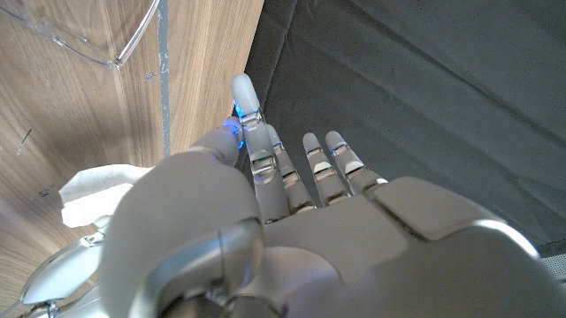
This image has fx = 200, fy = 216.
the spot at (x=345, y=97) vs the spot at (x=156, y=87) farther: the spot at (x=345, y=97)
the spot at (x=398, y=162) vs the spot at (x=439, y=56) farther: the spot at (x=398, y=162)
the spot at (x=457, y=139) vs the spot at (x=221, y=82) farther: the spot at (x=221, y=82)
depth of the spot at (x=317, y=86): 51.0 centimetres
